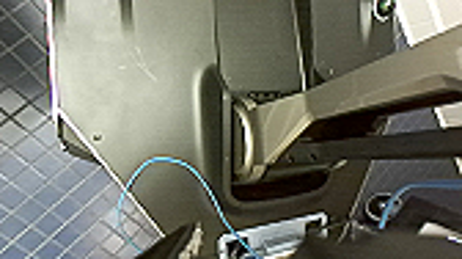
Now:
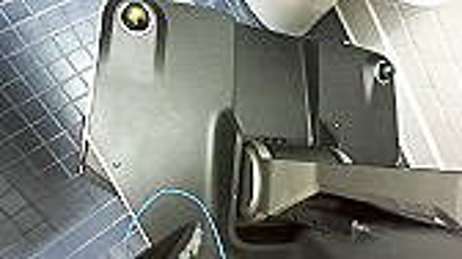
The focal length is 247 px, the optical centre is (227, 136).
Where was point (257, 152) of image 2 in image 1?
[246, 108]
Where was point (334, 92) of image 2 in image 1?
[328, 34]
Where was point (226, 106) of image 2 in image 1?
[211, 62]
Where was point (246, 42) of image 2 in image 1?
out of view
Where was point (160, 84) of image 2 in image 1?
[132, 41]
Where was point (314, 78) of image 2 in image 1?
[306, 20]
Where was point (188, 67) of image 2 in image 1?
[161, 19]
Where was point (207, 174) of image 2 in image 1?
[197, 139]
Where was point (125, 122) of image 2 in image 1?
[98, 90]
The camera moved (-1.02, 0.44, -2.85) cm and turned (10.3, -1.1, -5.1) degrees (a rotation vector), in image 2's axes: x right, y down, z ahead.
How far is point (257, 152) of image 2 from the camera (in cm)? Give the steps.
Match in image 1: (246, 108)
Lens distortion: small
With the camera's turn undone = (246, 108) rotated by (-10.3, 1.1, 5.1) degrees = (251, 154)
Shift in x = 251 - 257 = -6 px, too small to triangulate
Depth ~ 35.7 cm
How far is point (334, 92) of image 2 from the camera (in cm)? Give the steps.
Match in image 1: (328, 34)
Lens distortion: small
With the camera's turn undone = (328, 34) rotated by (-10.3, 1.1, 5.1) degrees = (335, 91)
Shift in x = 335 - 334 = 1 px, too small to triangulate
Depth ~ 51.0 cm
